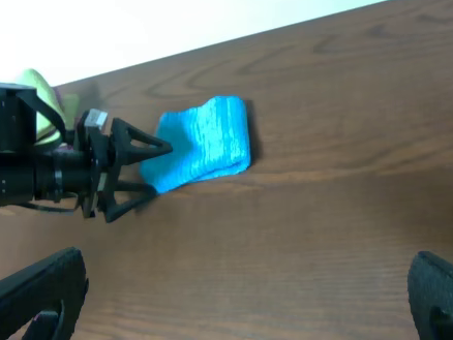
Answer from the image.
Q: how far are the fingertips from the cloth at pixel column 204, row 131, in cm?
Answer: 39.9cm.
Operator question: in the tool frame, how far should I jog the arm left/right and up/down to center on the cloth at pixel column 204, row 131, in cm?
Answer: Left: 6.0cm; down: 10.2cm.
